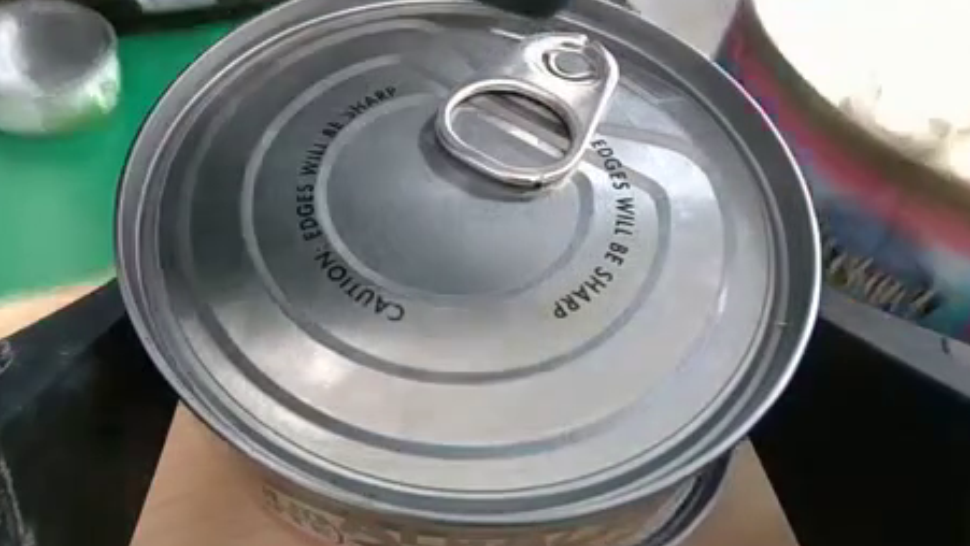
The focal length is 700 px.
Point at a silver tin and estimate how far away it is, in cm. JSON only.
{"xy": [35, 46], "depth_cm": 41.2}
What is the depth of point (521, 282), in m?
0.08
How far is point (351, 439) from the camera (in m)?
0.07
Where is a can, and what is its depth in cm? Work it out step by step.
Location: (469, 250)
Edge pixels: (119, 269), (818, 269)
Apparent span = 818 - 119 = 699 px
Real span ≈ 8.2 cm
Depth = focal length · real span / apparent span = 700 · 8.2 / 699 = 8.2 cm
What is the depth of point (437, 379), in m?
0.07
